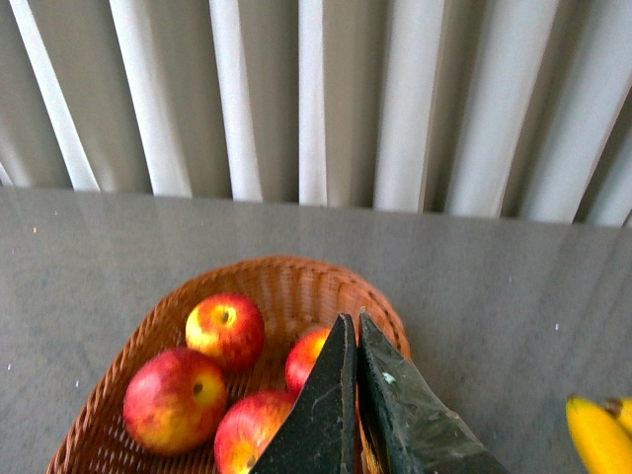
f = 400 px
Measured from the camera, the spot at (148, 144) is 64.8 cm away.
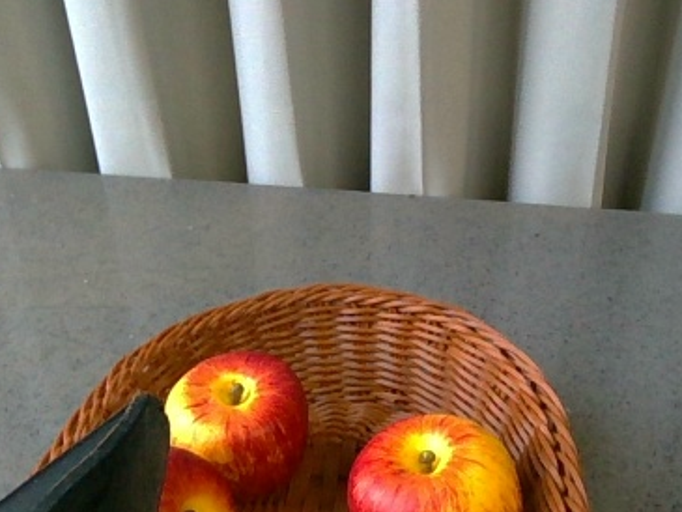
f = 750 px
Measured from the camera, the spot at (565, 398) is 45.4 cm away.
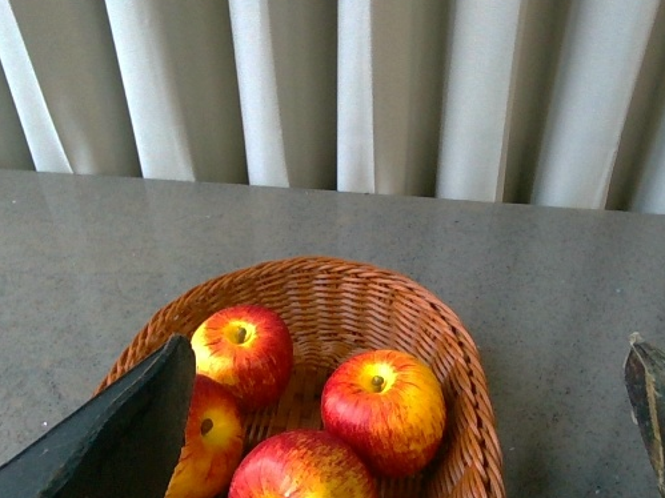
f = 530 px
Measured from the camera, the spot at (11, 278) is 54.9 cm away.
